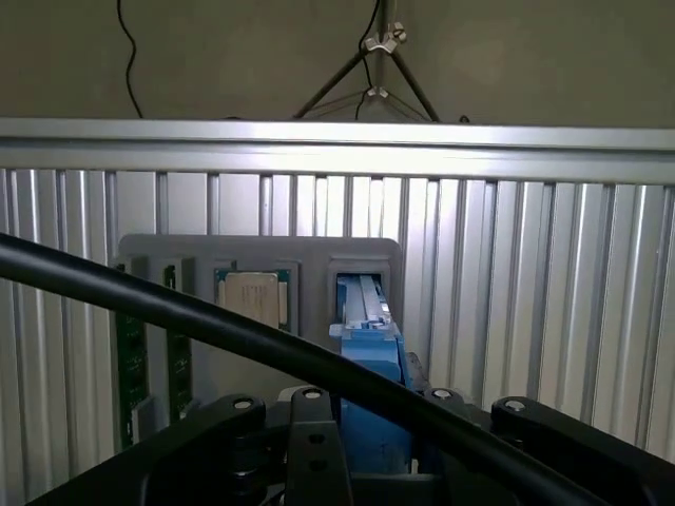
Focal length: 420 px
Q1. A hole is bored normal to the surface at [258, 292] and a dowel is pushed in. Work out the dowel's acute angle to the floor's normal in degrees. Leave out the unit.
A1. 2

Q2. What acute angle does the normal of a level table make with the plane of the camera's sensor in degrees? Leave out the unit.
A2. 84

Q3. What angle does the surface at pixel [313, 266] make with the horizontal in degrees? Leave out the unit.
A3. 5

